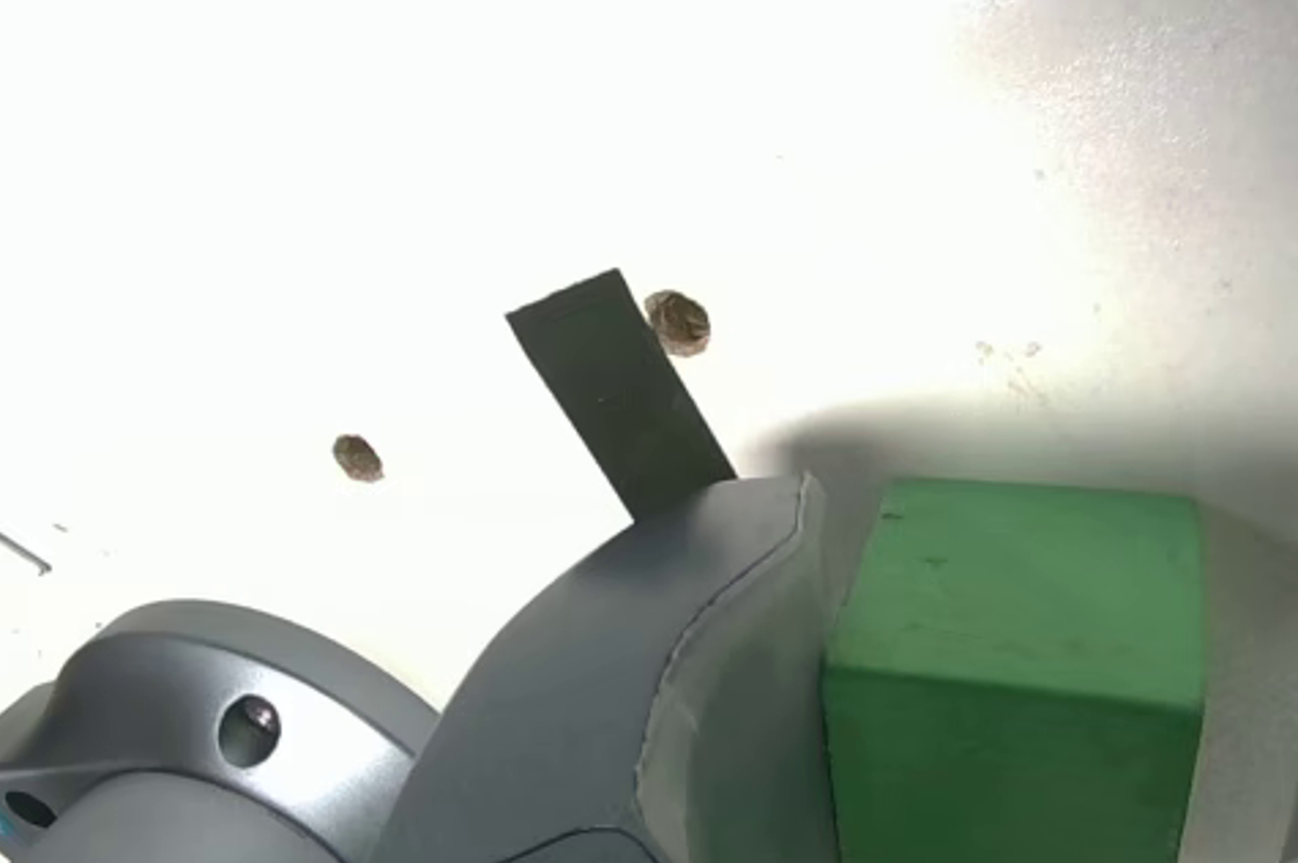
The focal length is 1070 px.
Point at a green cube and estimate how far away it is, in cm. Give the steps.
Position in the image: (1015, 667)
Edges: (823, 684), (1202, 709)
Size in pixels = sqrt((1202 - 823)^2 + (709 - 684)^2) = 380 px
Physical size ≈ 4.0 cm
Depth = focal length * physical size / size in pixels = 1070 * 4.0 / 380 = 11.3 cm
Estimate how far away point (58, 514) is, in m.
0.198
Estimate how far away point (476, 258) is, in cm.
14.2
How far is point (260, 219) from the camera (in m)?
0.147
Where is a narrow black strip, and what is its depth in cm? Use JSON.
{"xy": [588, 340], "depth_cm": 14.5}
